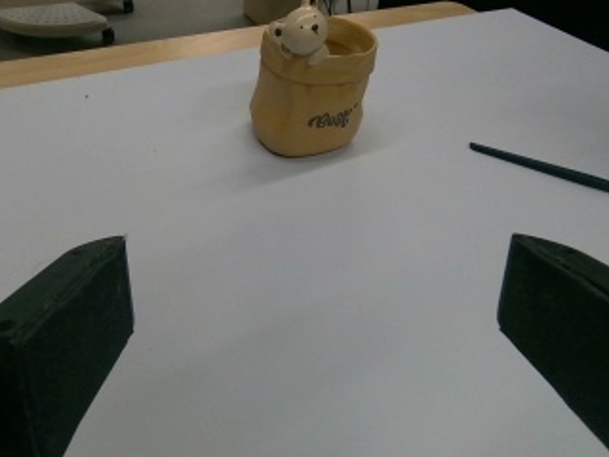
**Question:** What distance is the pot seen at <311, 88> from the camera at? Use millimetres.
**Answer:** 268 mm

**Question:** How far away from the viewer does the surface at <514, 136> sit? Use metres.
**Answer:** 0.372 m

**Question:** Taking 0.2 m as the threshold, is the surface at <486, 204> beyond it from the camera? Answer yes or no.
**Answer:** Yes

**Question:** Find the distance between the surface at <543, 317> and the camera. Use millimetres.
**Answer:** 86 mm

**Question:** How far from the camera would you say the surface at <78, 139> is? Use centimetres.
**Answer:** 29.1 cm

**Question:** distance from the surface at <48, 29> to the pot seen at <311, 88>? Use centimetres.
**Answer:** 170.2 cm

